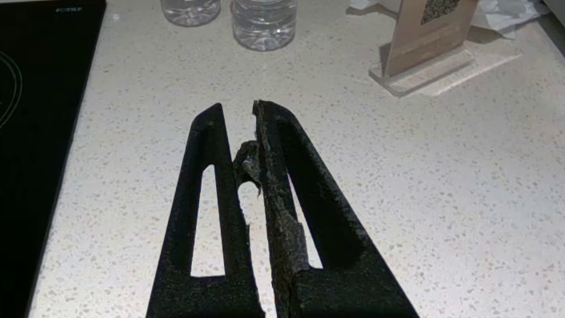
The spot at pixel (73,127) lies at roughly 442 millimetres from the camera.
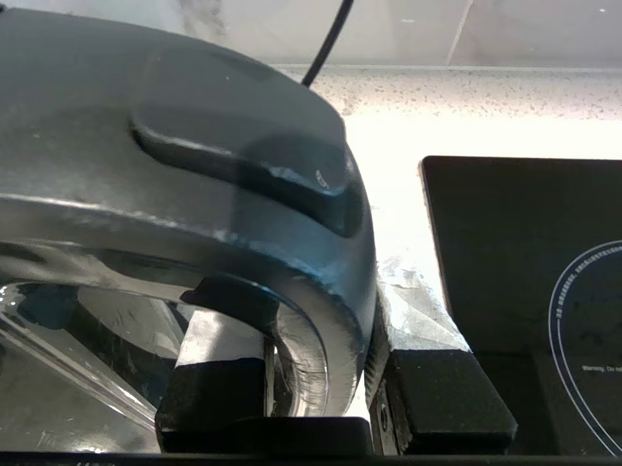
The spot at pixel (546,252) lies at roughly 352 millimetres from the camera.
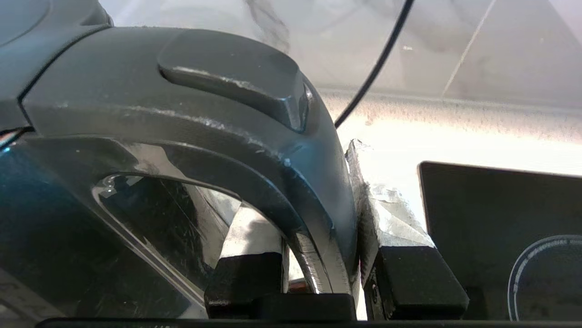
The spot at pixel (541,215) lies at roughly 346 millimetres from the camera.
